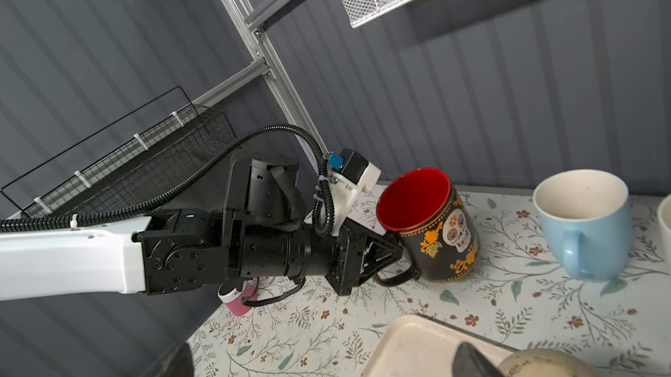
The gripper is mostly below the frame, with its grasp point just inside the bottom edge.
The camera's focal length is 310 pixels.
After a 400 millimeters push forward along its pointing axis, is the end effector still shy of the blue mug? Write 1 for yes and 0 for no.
0
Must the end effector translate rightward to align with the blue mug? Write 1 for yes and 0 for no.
1
